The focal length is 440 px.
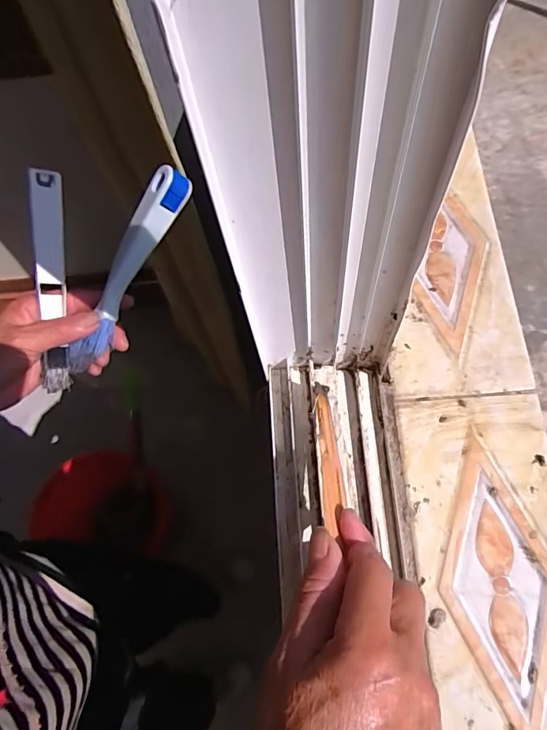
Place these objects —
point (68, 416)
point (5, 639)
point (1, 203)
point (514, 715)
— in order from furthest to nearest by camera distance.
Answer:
point (68, 416) > point (1, 203) > point (5, 639) > point (514, 715)

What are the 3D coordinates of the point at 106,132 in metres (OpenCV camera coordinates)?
(-0.195, -0.272, 0.574)

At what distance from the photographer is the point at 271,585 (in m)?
1.137

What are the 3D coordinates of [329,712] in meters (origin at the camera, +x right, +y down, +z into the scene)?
(0.019, 0.119, 0.138)

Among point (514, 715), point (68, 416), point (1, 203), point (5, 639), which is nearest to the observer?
point (514, 715)

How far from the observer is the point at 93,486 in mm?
1022

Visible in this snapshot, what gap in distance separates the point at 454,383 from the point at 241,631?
1059 mm

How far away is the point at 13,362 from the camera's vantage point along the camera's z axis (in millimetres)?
338

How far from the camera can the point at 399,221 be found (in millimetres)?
183

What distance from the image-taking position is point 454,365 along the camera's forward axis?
295mm

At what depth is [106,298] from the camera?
35.3cm

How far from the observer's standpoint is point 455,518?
0.840 ft

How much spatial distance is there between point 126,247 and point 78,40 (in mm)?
272

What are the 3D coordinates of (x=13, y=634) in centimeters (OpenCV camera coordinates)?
(-16.0, 16.8, 26.9)

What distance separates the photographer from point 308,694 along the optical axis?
144 mm

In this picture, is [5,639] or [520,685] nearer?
[520,685]

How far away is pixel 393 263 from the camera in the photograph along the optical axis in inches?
7.78

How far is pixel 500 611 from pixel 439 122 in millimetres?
249

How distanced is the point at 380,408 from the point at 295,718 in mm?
188

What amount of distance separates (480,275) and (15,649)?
0.393m

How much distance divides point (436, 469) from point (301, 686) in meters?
0.162

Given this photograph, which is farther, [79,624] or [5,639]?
[79,624]

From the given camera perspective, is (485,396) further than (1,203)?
No
